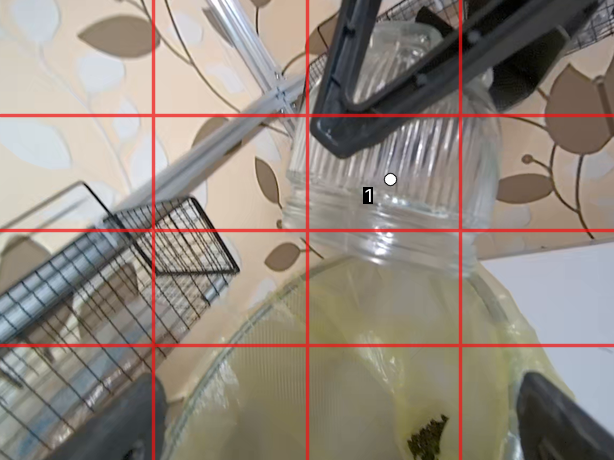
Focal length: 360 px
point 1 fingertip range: 63 mm
